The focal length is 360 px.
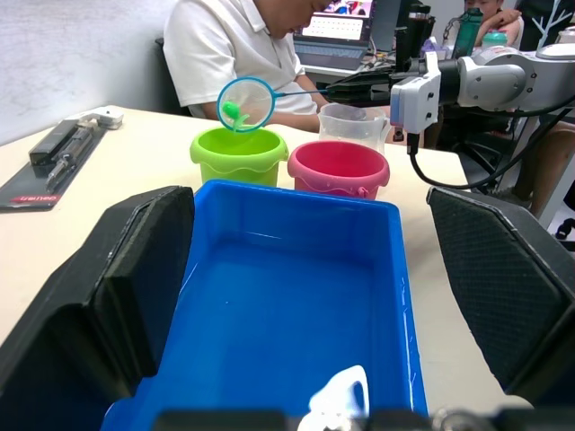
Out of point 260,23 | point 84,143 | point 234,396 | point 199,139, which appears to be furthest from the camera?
point 260,23

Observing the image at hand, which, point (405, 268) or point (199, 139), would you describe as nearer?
point (405, 268)

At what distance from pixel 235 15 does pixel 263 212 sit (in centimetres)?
70.2

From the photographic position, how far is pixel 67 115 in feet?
2.318

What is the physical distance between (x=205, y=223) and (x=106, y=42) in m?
0.669

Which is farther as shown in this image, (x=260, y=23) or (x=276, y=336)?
(x=260, y=23)

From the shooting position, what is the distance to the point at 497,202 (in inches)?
2.94

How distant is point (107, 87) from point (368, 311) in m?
0.777

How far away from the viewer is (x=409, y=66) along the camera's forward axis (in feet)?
1.185

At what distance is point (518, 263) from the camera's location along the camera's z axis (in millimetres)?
63

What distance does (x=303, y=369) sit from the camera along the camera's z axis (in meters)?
0.243

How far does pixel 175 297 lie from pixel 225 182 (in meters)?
0.266

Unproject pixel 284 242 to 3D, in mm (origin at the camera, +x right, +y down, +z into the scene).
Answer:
(0, 28, 358)

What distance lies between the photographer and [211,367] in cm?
24.2

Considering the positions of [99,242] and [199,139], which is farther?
[199,139]

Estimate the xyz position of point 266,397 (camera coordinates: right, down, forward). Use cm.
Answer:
(-1.2, 11.7, 22.4)

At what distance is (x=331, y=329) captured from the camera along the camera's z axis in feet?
0.897

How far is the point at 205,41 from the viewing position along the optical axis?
80.5cm

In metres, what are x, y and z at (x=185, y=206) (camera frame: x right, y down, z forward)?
(-0.025, -0.002, 0.089)

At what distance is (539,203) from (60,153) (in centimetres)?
135.1

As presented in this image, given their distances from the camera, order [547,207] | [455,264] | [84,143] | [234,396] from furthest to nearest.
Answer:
[547,207] > [84,143] > [234,396] > [455,264]

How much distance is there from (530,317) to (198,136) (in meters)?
0.393

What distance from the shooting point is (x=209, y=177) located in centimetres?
39.6
